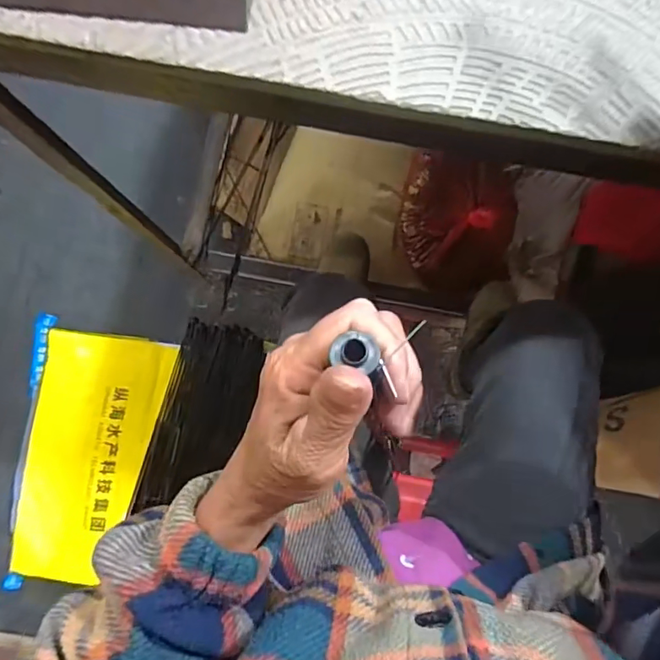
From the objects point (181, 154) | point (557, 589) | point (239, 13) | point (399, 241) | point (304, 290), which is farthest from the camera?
point (181, 154)

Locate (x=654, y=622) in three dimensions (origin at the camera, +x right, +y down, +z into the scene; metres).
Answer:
(0.191, 0.172, 0.271)

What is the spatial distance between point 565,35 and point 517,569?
0.397 meters

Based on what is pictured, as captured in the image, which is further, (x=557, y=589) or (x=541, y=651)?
(x=557, y=589)

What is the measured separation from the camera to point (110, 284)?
122.8cm

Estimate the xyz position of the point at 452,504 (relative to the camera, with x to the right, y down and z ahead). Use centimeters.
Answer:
(12.7, 17.8, 49.0)

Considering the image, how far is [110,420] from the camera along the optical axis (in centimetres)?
108.7

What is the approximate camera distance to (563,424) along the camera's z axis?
45.2cm

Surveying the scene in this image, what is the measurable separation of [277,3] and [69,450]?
101.4 centimetres

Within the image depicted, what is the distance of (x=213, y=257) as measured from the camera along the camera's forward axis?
3.348 ft

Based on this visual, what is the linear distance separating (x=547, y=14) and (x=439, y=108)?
9.9 cm

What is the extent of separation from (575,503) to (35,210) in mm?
1212

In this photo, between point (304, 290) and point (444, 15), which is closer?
point (444, 15)

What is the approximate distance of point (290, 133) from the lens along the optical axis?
110.2 cm

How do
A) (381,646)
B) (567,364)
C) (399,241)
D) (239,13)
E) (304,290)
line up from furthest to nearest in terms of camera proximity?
(399,241) > (304,290) > (567,364) > (239,13) > (381,646)

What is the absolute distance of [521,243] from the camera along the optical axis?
3.647 feet

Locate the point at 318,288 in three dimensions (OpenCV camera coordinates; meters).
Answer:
(-0.010, -0.046, 0.583)

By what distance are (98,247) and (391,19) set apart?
3.394ft

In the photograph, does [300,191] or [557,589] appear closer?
[557,589]

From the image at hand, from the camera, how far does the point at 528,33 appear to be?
32.5cm

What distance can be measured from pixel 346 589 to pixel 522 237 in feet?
3.246

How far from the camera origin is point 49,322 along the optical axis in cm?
110.2

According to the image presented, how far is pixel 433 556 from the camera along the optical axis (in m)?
0.395
